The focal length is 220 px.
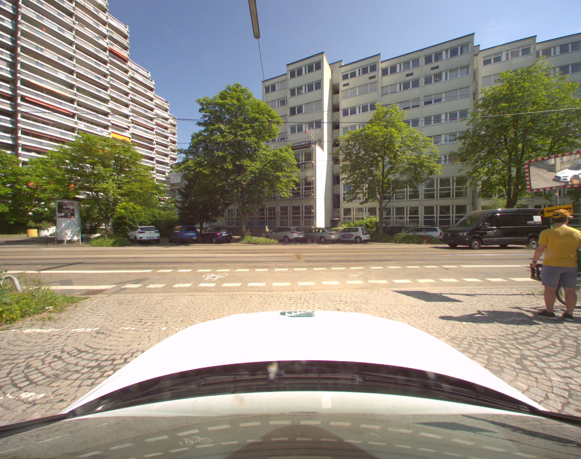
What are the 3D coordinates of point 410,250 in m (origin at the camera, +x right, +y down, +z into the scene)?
(7.02, 1.35, 13.20)

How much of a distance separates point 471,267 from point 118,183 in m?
29.6

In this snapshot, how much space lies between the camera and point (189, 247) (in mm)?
16165

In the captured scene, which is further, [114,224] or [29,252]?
[114,224]

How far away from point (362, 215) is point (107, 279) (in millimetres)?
35267

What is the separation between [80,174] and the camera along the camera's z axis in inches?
754

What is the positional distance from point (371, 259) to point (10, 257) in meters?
18.3

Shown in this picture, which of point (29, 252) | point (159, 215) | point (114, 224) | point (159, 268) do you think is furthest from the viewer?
point (159, 215)

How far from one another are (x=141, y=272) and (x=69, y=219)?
19435 millimetres

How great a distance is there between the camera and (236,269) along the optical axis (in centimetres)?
811

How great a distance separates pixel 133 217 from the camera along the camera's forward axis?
25.4 metres

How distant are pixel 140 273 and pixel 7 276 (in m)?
3.56

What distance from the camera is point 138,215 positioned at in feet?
86.1

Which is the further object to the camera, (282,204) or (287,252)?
(282,204)

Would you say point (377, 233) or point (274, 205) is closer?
point (377, 233)

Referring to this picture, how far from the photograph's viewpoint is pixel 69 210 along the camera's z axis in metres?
19.8

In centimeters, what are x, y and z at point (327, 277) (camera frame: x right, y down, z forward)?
(104, 154, 693)

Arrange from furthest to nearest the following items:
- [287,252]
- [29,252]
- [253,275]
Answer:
[29,252]
[287,252]
[253,275]

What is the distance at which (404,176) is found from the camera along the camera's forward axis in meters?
18.3

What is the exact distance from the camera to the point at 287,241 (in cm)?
1944

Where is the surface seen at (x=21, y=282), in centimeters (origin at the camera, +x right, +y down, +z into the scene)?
(-559, 110, 446)

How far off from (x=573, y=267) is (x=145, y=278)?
9868 mm

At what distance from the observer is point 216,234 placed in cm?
1890
